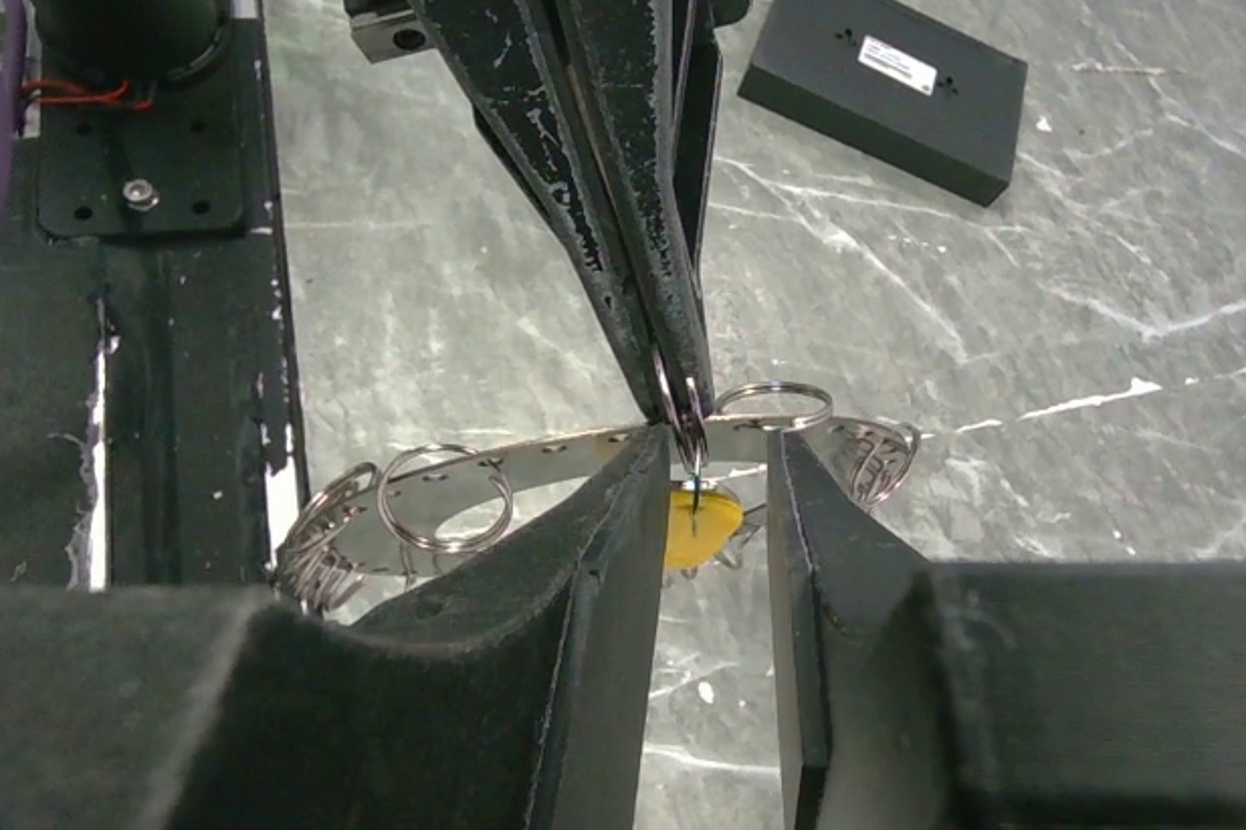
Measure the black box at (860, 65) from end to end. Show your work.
Physical size ≈ 15.7 cm
Opposite edges: (766, 23), (1016, 137)
Size in pixels = sqrt((1016 - 766)^2 + (137 - 23)^2) = 275 px
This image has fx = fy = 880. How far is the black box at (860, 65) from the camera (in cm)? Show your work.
Distance from the camera = focal length * physical size / size in pixels = 880 * 15.7 / 275 = 50.2 cm
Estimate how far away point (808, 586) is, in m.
0.081
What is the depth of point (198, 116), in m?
0.372
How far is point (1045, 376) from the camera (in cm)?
47.0
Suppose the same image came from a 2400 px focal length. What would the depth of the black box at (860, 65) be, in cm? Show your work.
Distance from the camera = focal length * physical size / size in pixels = 2400 * 15.7 / 275 = 137.0 cm
